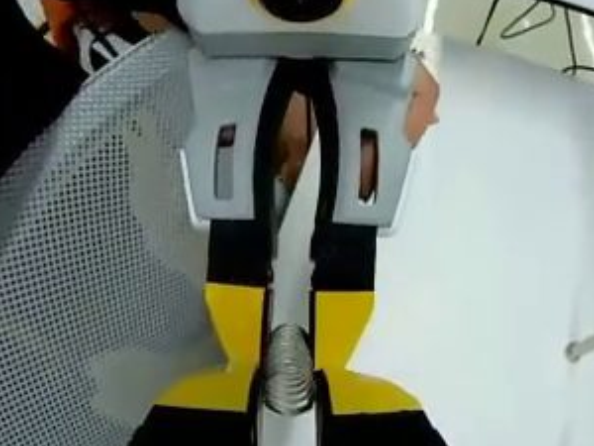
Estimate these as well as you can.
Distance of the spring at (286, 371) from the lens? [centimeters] Maybe 12.4 centimeters.
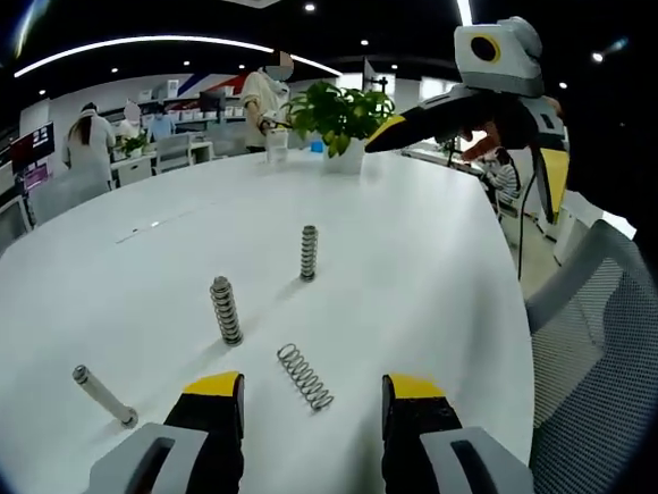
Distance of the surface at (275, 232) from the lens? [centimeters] Maybe 34.4 centimeters.
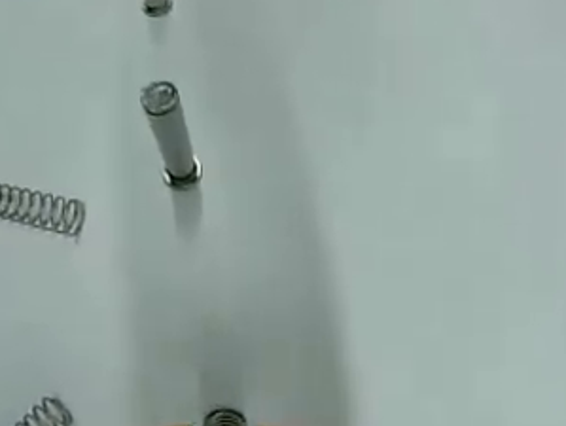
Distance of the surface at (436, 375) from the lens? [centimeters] Maybe 15.3 centimeters.
